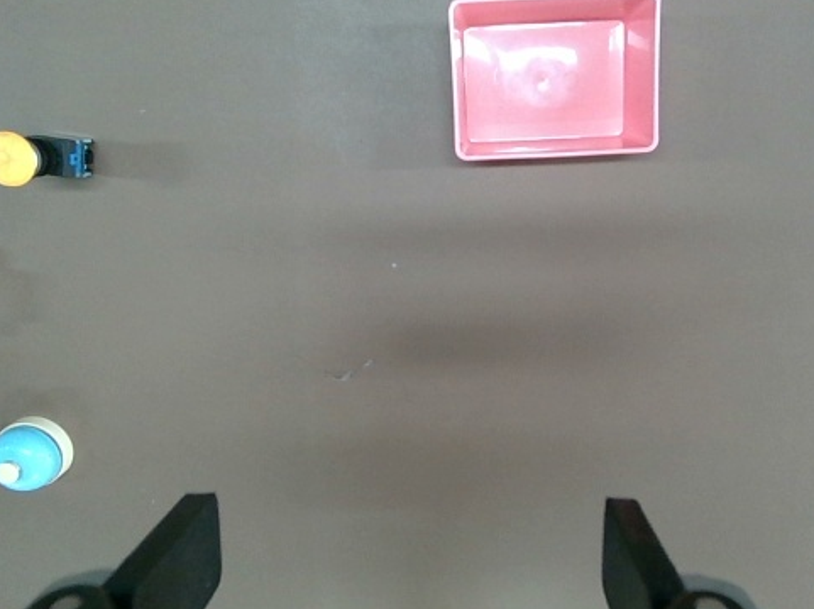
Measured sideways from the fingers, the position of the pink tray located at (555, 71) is 8.9cm to the right.
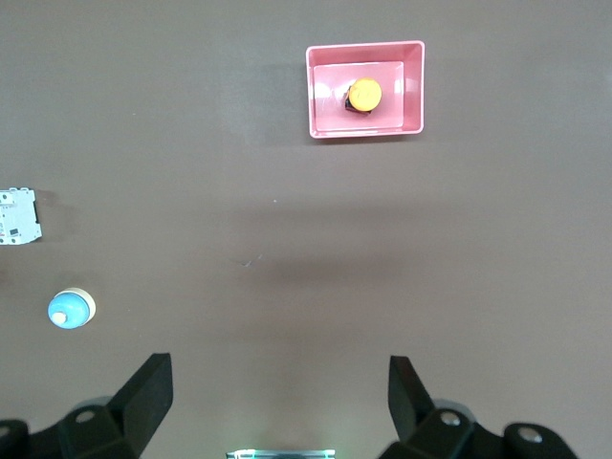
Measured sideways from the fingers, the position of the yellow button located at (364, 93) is 8.2cm to the right.
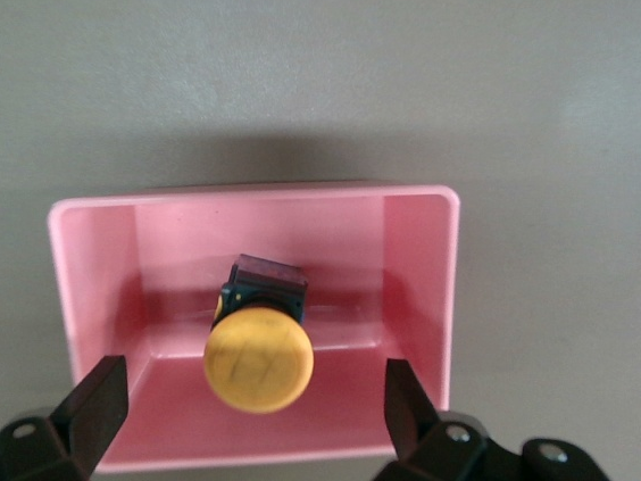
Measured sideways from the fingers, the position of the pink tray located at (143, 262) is 6.4cm to the left.
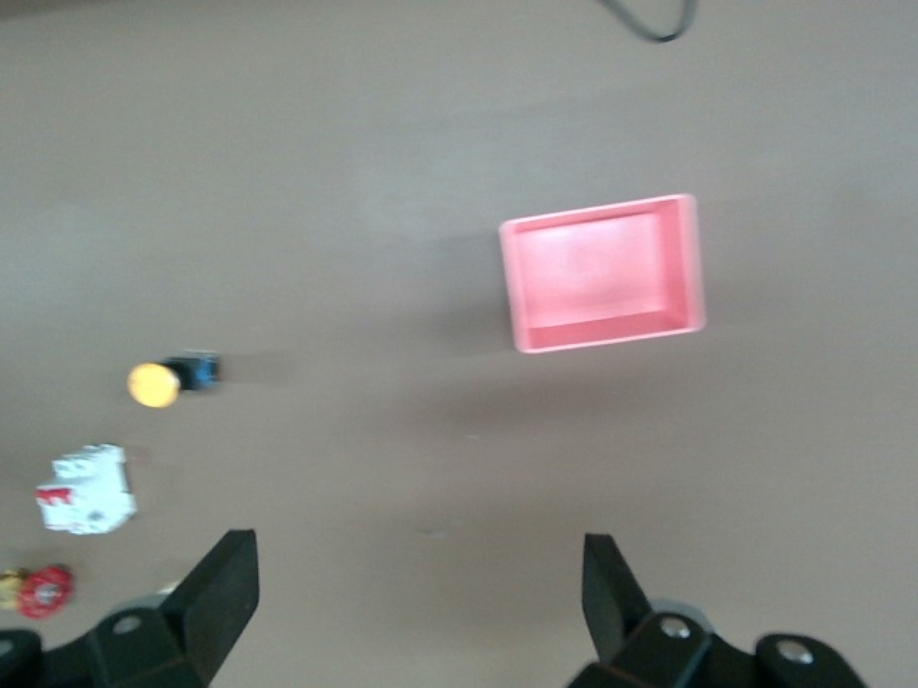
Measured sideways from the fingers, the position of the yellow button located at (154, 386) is 24.8cm to the left.
